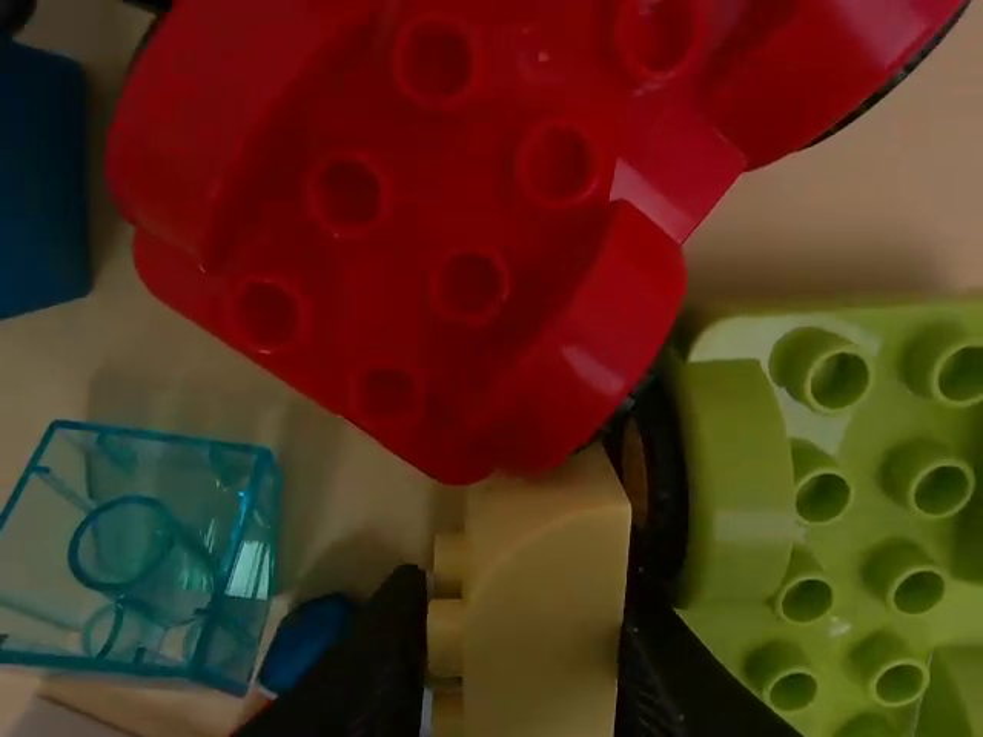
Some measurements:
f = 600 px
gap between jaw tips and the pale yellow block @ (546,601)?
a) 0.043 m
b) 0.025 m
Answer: b) 0.025 m
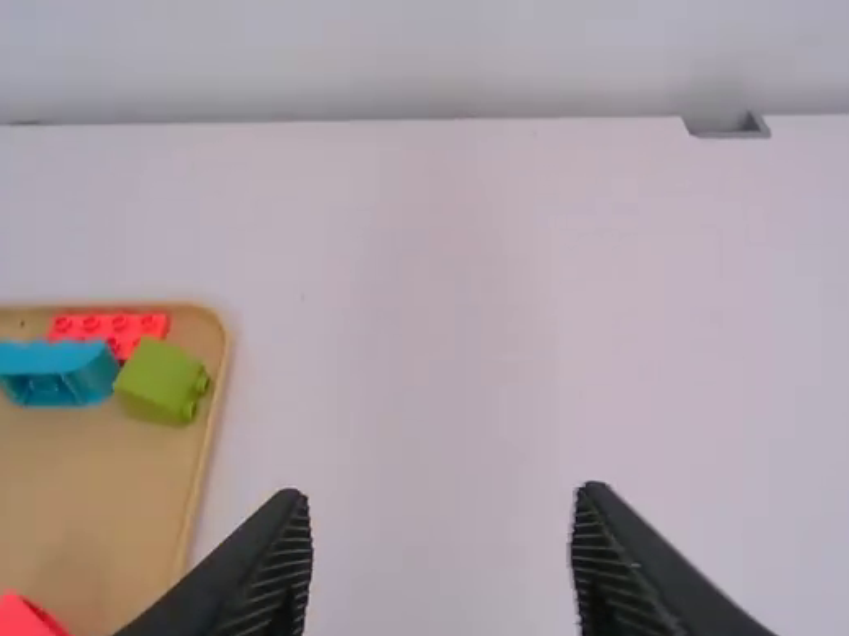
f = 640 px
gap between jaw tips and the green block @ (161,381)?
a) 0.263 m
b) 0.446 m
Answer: a) 0.263 m
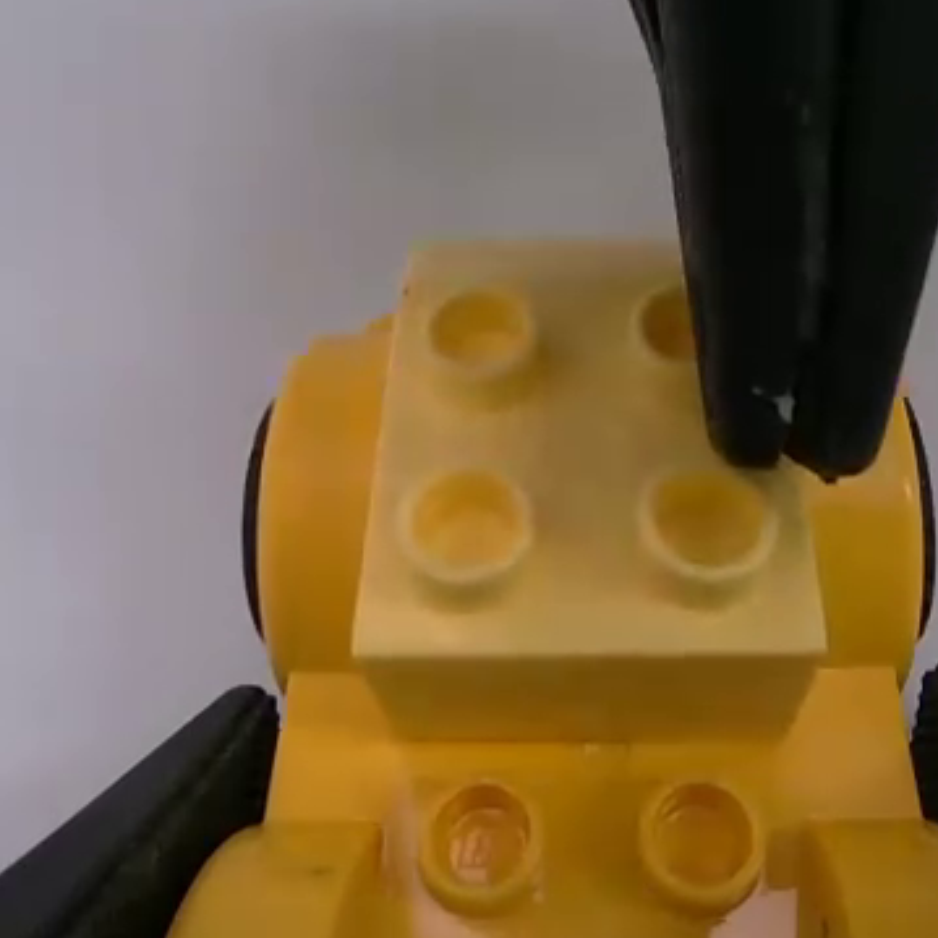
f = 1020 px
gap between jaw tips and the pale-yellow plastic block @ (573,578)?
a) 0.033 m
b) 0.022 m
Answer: a) 0.033 m
